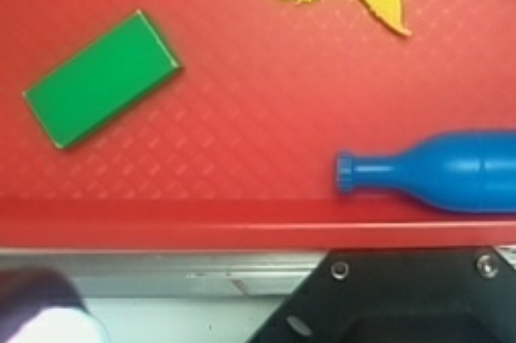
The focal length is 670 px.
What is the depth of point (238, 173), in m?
0.293
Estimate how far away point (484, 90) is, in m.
0.296
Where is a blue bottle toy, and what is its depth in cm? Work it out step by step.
Location: (482, 169)
Edges: (477, 132), (477, 214)
Size in the image = 214 - 132 = 82 px
Real size ≈ 3.3 cm
Distance from the camera = focal length × real size / size in the image = 670 × 3.3 / 82 = 27.0 cm
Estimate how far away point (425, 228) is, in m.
0.274
